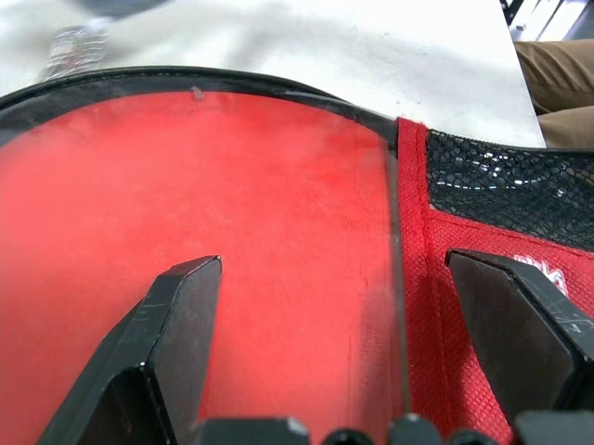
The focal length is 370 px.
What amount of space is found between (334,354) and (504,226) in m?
0.077

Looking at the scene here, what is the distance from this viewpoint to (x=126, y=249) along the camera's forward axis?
4.37 inches

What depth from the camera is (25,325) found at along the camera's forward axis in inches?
3.78

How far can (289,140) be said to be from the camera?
0.464ft

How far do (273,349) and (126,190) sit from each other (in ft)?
0.241

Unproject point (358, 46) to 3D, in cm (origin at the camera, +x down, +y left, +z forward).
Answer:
(-10.8, -3.6, 21.7)

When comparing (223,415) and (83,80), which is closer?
(223,415)

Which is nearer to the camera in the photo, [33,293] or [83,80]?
[33,293]

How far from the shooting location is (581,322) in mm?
63

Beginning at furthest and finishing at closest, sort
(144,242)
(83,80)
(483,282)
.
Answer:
(83,80) → (144,242) → (483,282)

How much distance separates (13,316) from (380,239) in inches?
4.29

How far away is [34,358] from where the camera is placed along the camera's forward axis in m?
0.092

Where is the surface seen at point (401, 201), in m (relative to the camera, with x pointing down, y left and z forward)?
(-0.009, -0.036, 0.129)

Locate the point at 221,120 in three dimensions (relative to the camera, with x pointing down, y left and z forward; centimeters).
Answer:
(-4.3, 3.1, 14.6)

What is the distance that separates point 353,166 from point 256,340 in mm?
72

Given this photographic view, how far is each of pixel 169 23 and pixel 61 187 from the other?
13.9 centimetres

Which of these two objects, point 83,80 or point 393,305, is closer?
point 393,305

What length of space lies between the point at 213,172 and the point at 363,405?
0.293 ft

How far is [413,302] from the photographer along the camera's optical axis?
0.353ft

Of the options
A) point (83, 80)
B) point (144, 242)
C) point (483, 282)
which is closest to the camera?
point (483, 282)

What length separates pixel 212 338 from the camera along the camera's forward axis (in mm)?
93

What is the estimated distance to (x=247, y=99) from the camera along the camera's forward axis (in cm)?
15.5

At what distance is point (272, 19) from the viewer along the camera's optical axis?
8.81 inches
